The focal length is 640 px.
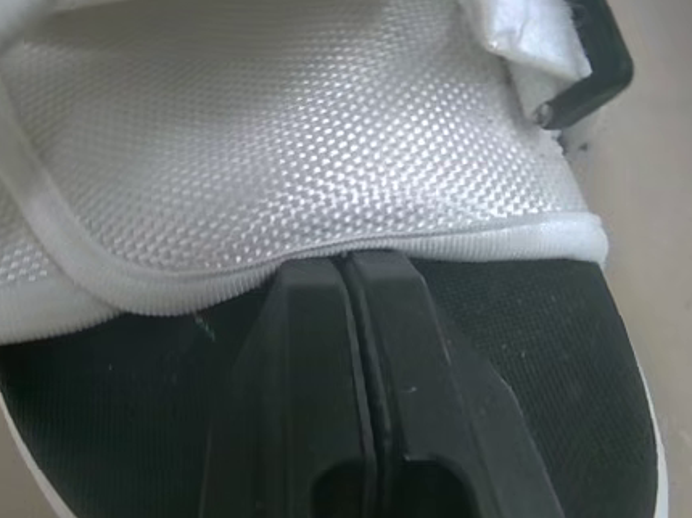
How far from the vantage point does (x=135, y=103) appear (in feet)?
0.30

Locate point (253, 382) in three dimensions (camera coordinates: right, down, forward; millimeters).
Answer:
(-10, 13, 64)

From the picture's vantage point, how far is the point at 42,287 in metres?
0.09

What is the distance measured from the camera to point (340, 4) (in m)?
0.10

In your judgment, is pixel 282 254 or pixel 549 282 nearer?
pixel 282 254

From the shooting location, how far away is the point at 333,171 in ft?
0.29

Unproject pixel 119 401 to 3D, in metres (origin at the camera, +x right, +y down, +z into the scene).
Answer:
(-0.032, 0.020, 0.087)

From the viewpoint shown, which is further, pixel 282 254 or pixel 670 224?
pixel 670 224

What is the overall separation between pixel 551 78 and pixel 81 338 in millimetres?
83

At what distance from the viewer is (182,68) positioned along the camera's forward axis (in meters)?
0.10

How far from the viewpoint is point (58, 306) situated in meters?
0.09

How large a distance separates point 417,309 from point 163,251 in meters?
0.04

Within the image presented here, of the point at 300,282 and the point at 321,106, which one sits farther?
the point at 321,106

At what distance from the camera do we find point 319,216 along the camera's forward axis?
8.7cm

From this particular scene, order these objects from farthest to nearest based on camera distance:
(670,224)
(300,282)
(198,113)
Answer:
(670,224) > (198,113) > (300,282)

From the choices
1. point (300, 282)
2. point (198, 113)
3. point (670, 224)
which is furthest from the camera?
point (670, 224)

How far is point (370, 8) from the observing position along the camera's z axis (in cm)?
10.1

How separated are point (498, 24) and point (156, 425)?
2.98 inches

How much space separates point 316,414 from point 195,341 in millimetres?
33

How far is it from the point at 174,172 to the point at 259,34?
0.03 metres

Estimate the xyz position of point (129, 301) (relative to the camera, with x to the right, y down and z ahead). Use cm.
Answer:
(-3.0, 0.6, 8.5)

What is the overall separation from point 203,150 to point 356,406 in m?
0.05

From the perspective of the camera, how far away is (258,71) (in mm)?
95
